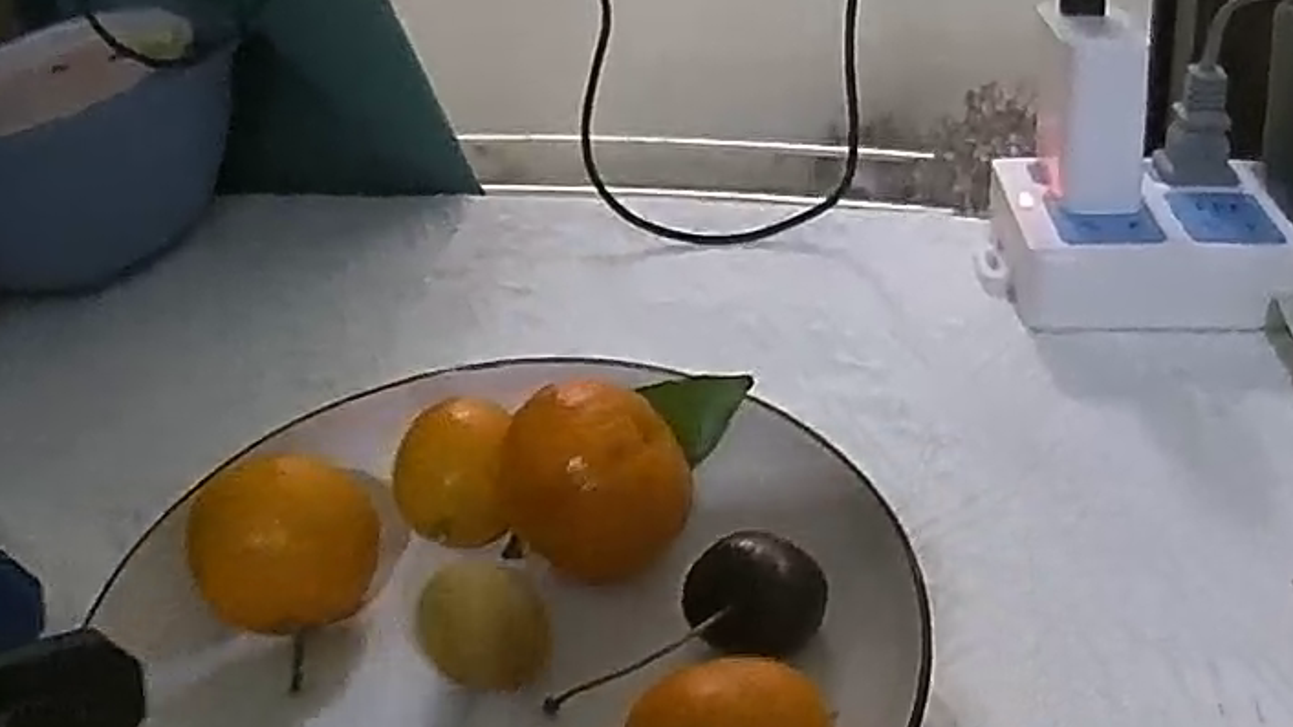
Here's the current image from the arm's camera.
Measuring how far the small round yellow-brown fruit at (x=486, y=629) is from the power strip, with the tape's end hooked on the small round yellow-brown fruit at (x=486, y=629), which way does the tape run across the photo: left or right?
Right.
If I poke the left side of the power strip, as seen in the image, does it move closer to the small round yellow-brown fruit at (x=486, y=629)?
No.
